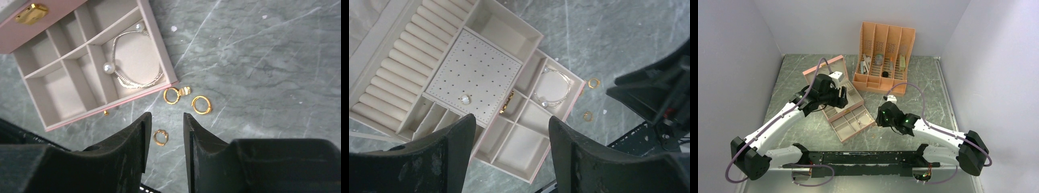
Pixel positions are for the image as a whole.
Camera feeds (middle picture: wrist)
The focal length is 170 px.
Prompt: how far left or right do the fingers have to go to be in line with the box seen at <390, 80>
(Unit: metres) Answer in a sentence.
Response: Taken left-right from the claw, the box seen at <390, 80> is located 0.166 m left.

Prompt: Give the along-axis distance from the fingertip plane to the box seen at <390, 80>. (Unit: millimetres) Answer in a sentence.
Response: Looking down the gripper's axis, the fingertips are behind the box seen at <390, 80> by 78 mm.

